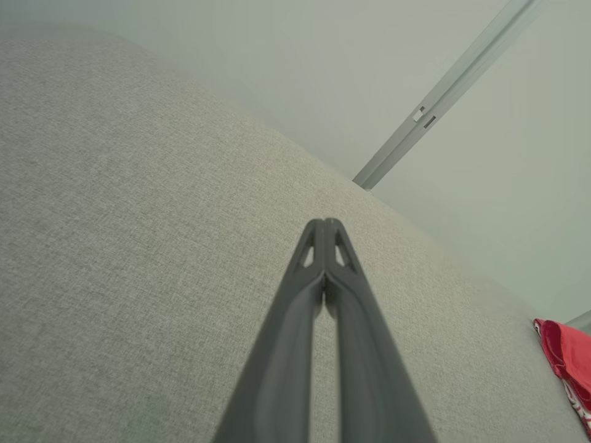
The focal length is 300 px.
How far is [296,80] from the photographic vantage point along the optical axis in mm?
710

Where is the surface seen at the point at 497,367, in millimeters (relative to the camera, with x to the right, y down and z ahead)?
(241, 175, 343)

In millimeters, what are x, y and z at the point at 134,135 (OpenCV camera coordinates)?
(-145, -78, 276)

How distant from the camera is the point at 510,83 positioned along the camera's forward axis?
2.156 ft

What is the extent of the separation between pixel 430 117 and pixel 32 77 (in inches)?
29.41

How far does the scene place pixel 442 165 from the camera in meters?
0.80

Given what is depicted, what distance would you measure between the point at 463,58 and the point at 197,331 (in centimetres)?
76.2

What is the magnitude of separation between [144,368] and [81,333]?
0.124ft

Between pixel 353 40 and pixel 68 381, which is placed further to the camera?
pixel 353 40

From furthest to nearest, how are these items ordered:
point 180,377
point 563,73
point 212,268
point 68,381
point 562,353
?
point 563,73 > point 562,353 > point 212,268 > point 180,377 > point 68,381

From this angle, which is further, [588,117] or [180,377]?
[588,117]

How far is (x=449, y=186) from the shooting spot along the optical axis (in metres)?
0.83

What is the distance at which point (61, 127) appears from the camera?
240mm

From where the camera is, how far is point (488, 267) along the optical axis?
3.190 feet

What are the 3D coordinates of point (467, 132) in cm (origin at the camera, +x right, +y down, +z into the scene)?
(44.4, -23.0, 73.6)

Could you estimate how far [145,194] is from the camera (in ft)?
0.78

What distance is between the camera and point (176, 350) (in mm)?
183

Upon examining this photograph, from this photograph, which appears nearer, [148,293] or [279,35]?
[148,293]

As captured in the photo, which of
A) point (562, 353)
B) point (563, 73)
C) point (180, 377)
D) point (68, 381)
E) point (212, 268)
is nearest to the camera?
point (68, 381)

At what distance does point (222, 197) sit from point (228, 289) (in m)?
0.09

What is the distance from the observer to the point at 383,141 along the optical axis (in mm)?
770

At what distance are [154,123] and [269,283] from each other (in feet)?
0.65

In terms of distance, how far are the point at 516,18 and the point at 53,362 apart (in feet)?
2.90
